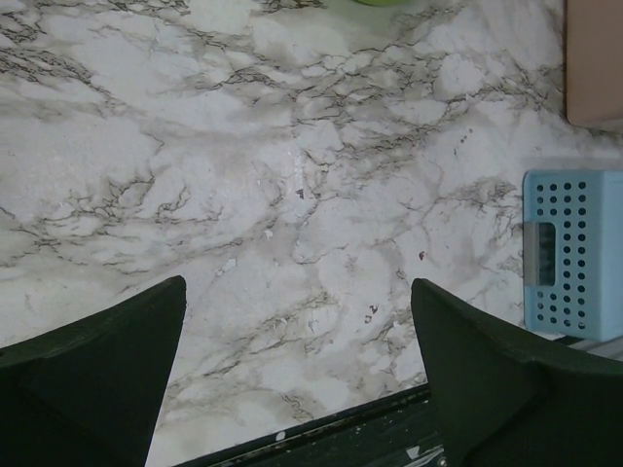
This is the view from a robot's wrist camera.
[INFO] viewer distance to the blue basket seen at (571, 206) (metres): 0.434
[INFO] the blue basket seen at (571, 206) L/R: right
